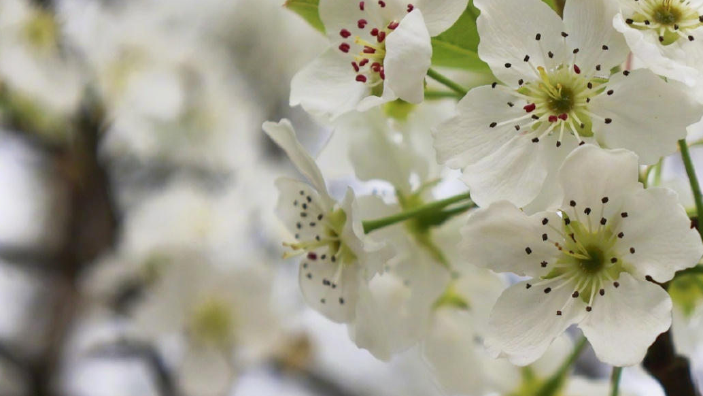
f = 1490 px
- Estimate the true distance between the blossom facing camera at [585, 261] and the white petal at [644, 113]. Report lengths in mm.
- It's about 18 millimetres.
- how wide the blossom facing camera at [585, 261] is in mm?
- 24 millimetres
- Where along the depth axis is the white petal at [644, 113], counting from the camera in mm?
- Somewhere near 158 millimetres.
